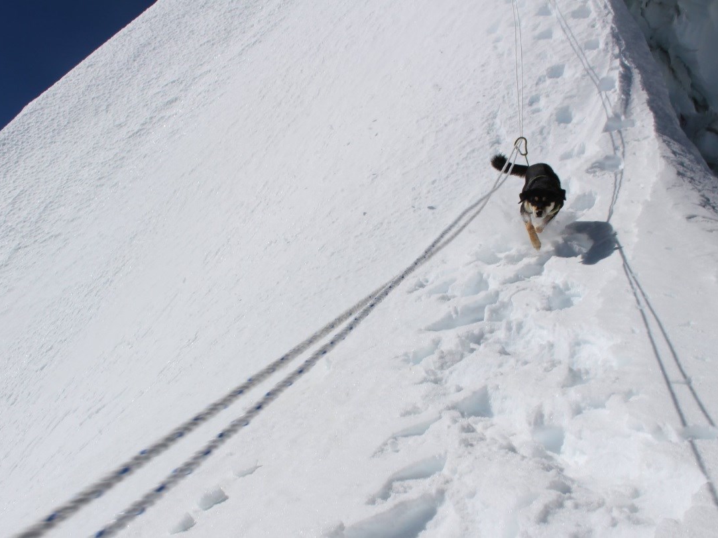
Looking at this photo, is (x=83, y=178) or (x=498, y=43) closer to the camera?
(x=498, y=43)

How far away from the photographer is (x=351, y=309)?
4594 millimetres

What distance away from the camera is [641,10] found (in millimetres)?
8950

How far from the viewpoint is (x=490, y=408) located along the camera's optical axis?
2937 mm

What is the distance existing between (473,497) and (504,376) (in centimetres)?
86

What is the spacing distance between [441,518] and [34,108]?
17724 mm

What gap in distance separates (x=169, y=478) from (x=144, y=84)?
14153 mm

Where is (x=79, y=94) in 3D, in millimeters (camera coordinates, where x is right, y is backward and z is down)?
(-7775, -16096, -4857)

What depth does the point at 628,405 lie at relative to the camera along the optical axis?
2.56 meters

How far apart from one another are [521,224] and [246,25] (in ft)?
44.5

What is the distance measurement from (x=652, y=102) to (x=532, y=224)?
2693 mm

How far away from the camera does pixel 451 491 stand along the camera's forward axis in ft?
7.95

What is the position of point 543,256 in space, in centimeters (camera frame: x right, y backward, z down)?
(132, -412, -9)

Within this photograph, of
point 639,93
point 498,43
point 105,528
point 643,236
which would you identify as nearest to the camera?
point 105,528

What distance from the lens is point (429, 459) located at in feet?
8.60

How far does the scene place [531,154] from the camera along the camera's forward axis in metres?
5.74

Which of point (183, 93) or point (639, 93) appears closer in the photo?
point (639, 93)

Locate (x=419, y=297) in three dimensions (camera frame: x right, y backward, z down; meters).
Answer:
(0.45, -4.24, 0.21)

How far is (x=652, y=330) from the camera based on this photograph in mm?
3006

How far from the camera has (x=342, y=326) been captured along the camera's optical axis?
14.4 feet

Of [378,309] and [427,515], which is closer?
[427,515]

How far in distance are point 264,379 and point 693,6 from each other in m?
8.47

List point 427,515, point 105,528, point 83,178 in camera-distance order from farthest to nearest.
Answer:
point 83,178, point 105,528, point 427,515
